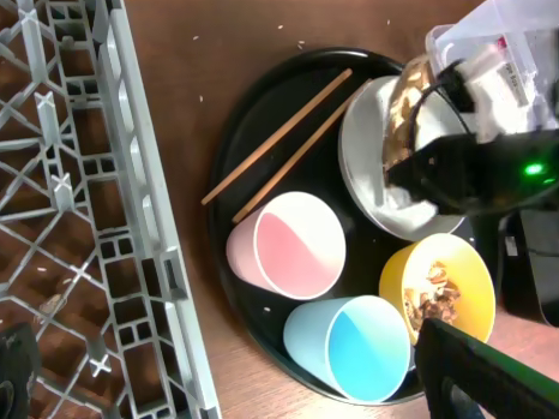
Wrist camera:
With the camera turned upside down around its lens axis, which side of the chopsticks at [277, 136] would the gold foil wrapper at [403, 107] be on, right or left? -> left
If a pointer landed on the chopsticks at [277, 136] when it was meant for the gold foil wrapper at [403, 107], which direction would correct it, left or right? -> right
